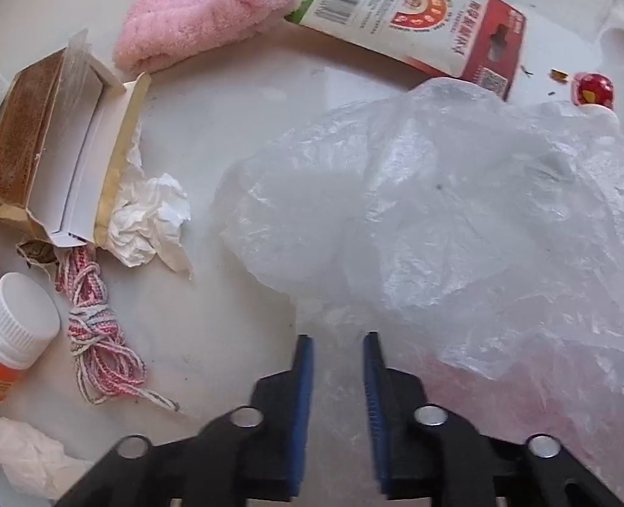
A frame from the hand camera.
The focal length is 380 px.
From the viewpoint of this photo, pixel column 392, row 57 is 15 cm away.
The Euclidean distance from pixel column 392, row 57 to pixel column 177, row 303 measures 15 cm.
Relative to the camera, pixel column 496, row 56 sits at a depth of 15 cm.
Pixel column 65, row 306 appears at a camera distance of 16 cm.
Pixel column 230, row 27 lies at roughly 15 cm from the camera.
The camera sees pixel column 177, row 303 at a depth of 16 cm.
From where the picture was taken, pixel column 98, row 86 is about 13 cm away.
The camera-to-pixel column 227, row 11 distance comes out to 14 cm.
